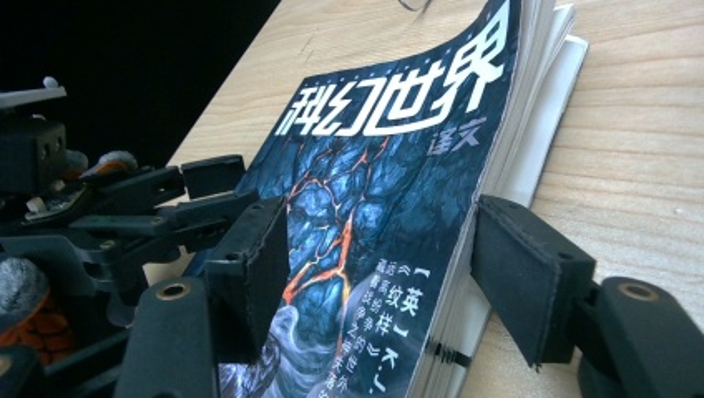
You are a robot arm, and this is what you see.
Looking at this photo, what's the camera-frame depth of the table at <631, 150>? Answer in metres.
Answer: 0.109m
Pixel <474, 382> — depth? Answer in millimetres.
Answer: 97mm
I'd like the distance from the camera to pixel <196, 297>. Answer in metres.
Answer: 0.068m
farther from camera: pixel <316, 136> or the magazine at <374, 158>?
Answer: Pixel <316, 136>
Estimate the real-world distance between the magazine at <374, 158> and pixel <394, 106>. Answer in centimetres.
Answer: 3.1cm
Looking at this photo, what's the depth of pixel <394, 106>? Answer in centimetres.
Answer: 17.7cm
